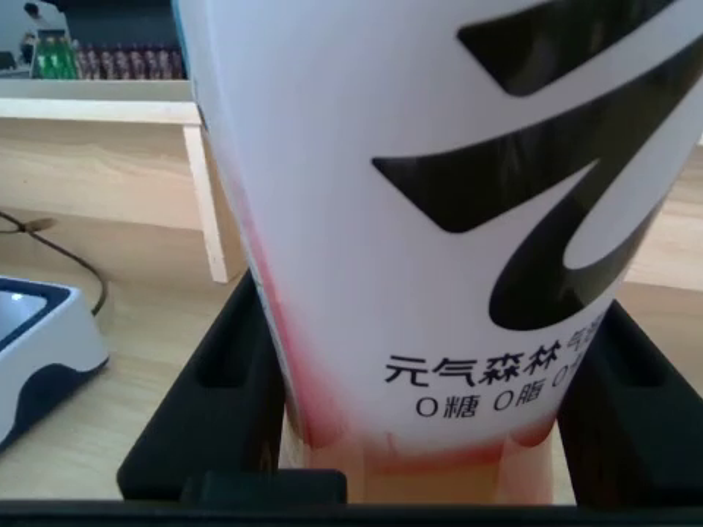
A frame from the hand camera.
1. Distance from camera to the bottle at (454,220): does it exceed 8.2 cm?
No
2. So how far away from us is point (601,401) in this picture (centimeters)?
7.8 cm
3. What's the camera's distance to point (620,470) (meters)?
0.070 m
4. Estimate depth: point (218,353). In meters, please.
0.087 m
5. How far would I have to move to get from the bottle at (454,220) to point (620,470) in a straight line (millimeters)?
50 mm
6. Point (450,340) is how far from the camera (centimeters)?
6.4 cm
